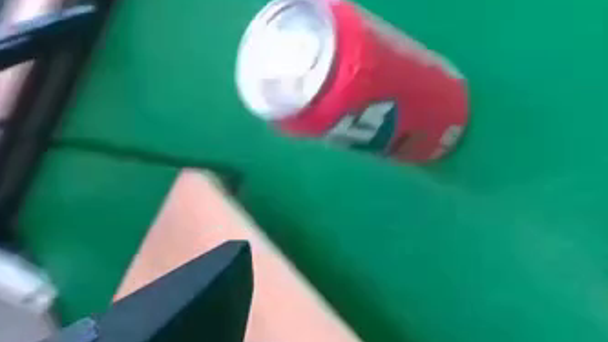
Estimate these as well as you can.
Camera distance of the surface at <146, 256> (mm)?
471

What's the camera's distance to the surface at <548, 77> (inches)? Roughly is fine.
12

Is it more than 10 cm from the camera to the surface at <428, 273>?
yes

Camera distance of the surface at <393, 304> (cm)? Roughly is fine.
36

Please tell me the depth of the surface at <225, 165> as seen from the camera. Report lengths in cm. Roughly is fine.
48

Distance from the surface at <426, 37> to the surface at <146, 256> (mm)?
267

